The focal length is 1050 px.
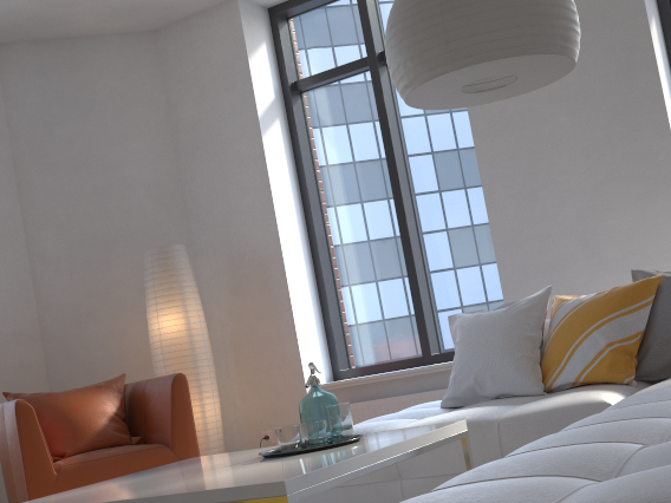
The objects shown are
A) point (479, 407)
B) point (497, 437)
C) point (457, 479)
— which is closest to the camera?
point (457, 479)

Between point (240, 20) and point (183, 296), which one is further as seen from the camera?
point (240, 20)

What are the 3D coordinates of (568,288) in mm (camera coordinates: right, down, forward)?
(1197, 193, 5405)

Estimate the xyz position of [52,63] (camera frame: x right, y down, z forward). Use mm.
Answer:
(-1756, -1167, 6523)

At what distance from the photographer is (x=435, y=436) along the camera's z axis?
3088mm

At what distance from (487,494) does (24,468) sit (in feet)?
11.9

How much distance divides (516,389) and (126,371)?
9.57ft

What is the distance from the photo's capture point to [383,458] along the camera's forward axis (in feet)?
9.12

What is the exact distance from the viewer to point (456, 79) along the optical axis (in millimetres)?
3171

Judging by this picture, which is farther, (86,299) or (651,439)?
(86,299)

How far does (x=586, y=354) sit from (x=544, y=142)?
1.71 metres

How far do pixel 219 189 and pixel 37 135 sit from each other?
3.81ft

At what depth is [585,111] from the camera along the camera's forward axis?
5378 millimetres

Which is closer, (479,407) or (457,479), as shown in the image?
(457,479)

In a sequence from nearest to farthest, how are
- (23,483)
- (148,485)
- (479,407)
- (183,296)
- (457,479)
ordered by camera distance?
(457,479) < (148,485) < (479,407) < (23,483) < (183,296)

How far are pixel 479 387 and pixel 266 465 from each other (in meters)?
1.68

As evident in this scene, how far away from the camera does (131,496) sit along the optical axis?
264 cm

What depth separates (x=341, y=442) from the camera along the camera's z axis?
309cm

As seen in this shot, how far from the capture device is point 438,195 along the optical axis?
20.6 ft

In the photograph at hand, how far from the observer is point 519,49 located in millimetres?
3035

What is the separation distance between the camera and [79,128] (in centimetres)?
650

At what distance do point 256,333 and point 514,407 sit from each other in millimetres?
2770

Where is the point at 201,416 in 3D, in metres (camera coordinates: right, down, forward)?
(-0.76, 0.94, 5.90)
